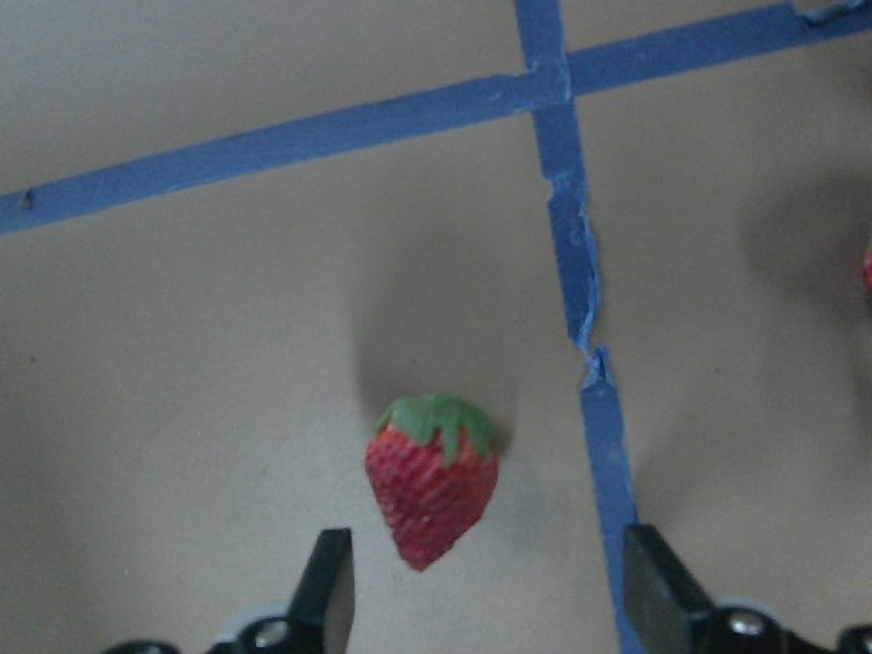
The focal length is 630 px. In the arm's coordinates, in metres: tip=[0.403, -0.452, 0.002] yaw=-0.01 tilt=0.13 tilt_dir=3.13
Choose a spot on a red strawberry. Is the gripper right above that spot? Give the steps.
Red strawberry: pixel (431, 457)
Going straight down, the gripper lands at: (488, 544)
Offset right in the picture ≈ -0.012 m
Offset up in the picture ≈ 0.028 m
Picture right, in the arm's axes = (cos(yaw), sin(yaw)) = (cos(-0.01), sin(-0.01)) = (1.000, -0.010)
Picture up, in the arm's axes = (-sin(yaw), cos(yaw)) = (0.010, 1.000)
Move = offset right * picture right + offset up * picture up = -0.012 * (1.000, -0.010) + 0.028 * (0.010, 1.000) = (-0.012, 0.028) m
New position = tip + move = (0.403, -0.452) + (-0.012, 0.028) = (0.391, -0.424) m
Length of the move = sqrt((-0.012)^2 + 0.028^2) = 0.030 m
Lined up (within 0.02 m)? 0.030 >= 0.02, so no
